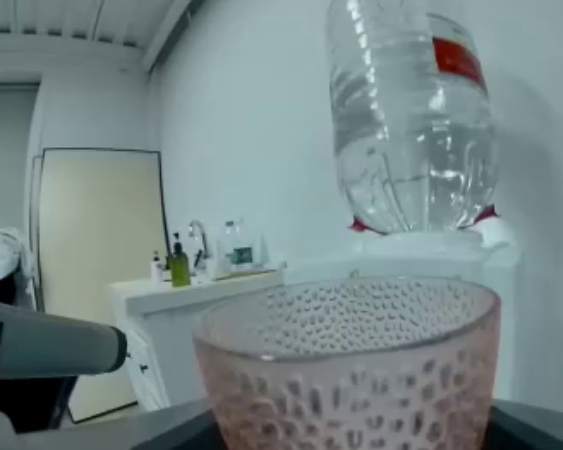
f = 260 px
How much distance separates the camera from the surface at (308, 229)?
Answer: 748 mm
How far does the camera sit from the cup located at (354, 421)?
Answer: 37 mm
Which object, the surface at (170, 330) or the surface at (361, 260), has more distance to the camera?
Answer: The surface at (170, 330)
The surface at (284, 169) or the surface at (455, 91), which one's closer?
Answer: The surface at (455, 91)
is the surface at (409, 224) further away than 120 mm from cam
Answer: Yep
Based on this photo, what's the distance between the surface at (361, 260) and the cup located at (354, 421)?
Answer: 245 mm
